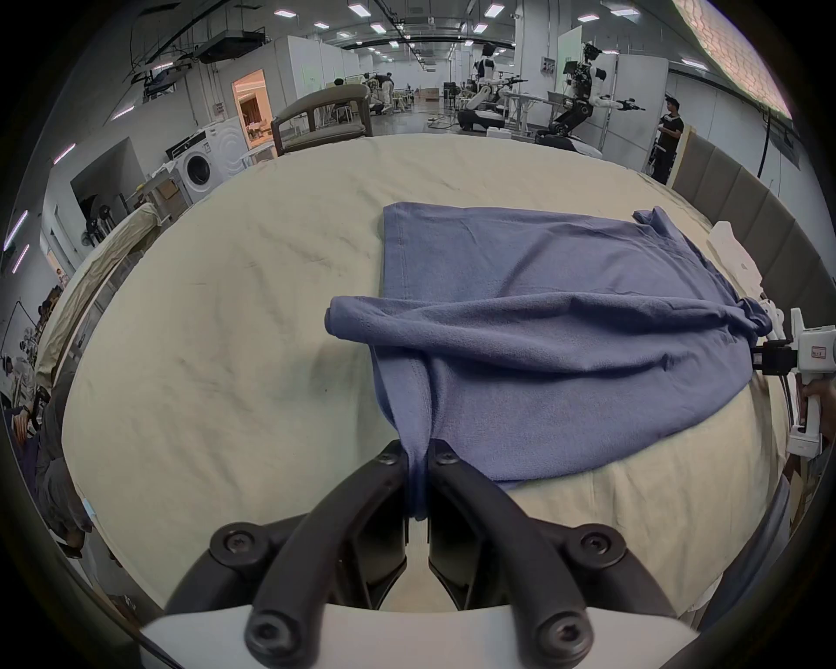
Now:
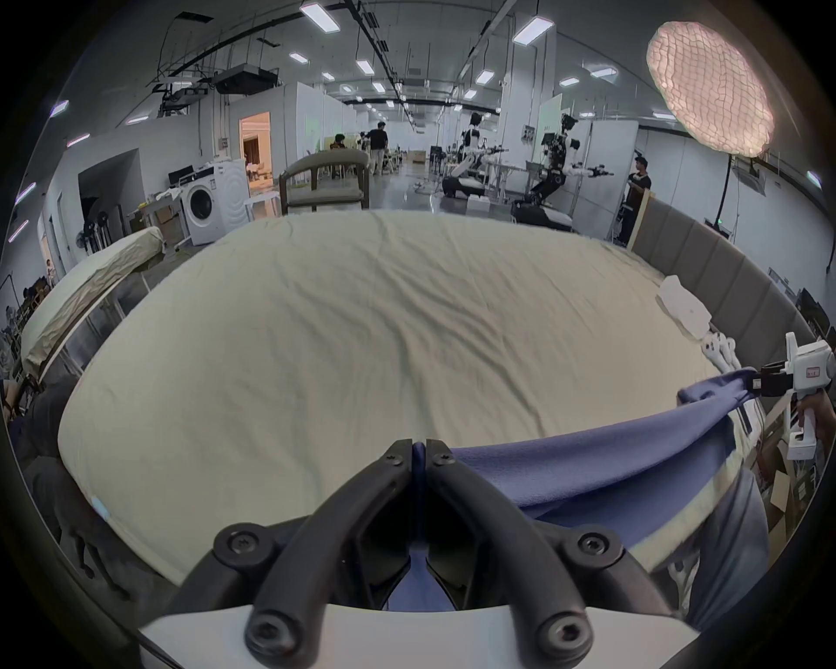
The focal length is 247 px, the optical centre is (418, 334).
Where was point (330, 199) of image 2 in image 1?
[330, 137]
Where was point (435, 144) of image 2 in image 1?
[448, 80]
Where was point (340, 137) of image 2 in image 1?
[339, 81]
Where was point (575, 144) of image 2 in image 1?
[601, 74]
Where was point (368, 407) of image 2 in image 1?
[306, 379]
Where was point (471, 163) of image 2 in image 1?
[487, 96]
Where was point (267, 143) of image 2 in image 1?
[265, 99]
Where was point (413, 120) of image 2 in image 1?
[422, 58]
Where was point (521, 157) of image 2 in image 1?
[542, 89]
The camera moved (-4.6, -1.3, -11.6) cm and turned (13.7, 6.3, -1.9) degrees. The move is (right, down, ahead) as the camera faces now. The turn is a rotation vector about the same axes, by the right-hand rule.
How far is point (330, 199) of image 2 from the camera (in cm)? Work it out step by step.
Same point in image 1: (330, 137)
Lens distortion: too large to triangulate
Depth by eye ≈ 134.3 cm
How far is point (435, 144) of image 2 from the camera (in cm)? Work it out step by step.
Same point in image 1: (448, 80)
Lens distortion: too large to triangulate
Depth by eye ≈ 589.4 cm
